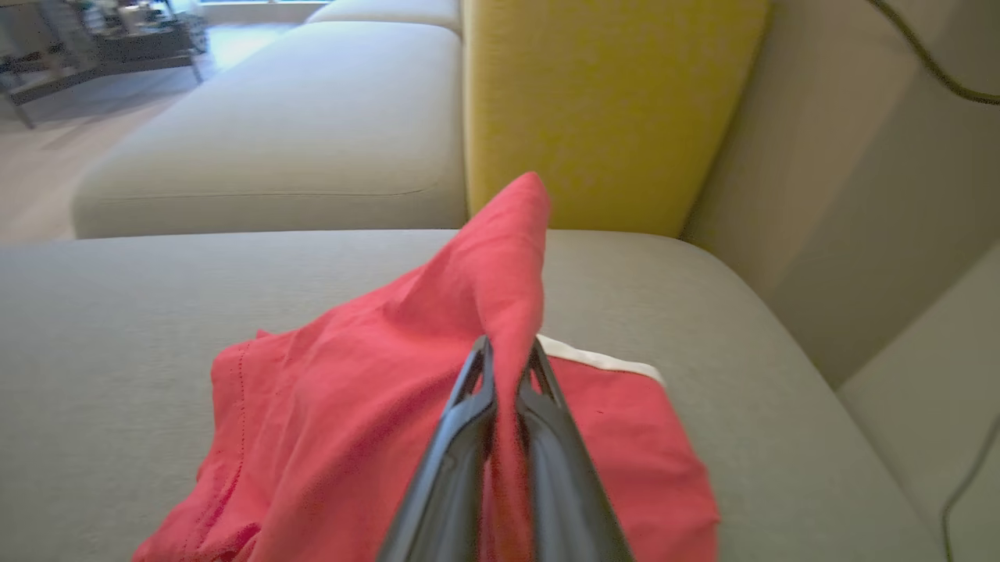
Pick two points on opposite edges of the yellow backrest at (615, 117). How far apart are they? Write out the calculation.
True span ≈ 26.2 cm
Endpoints: (465, 117), (729, 117)
Span in the image = 729 − 465 = 264 px
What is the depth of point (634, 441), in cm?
19.5
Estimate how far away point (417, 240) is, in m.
0.374
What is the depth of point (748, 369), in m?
0.275
